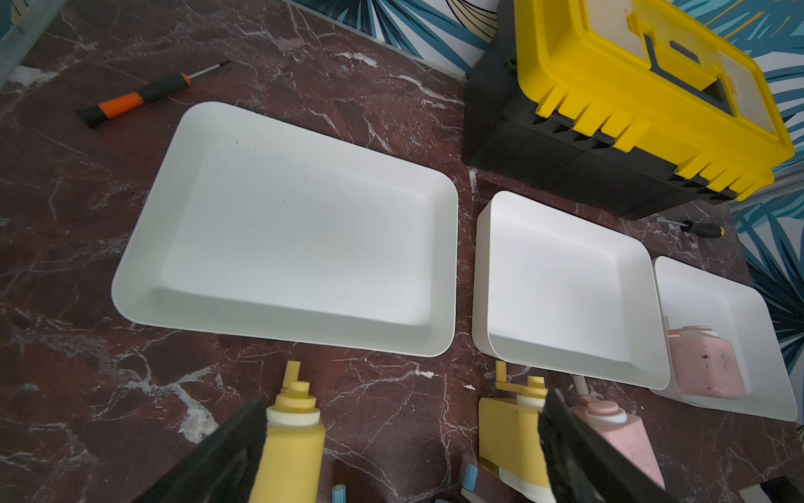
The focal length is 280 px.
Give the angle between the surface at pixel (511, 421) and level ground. 89°
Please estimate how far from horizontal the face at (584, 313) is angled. 1°
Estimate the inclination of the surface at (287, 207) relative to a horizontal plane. 1°
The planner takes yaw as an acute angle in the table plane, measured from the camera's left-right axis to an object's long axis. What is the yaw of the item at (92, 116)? 42°
